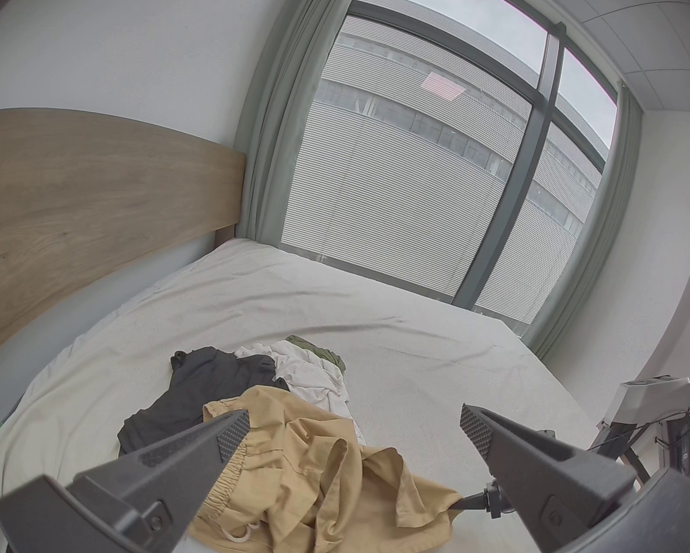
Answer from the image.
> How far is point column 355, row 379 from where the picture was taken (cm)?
~55.5 cm
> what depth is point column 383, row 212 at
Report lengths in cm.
~137.9 cm
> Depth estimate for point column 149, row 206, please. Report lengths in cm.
~54.1 cm
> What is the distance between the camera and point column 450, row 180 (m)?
~1.322 m
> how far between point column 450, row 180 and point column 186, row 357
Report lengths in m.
~1.579 m
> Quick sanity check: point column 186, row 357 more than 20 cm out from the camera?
yes
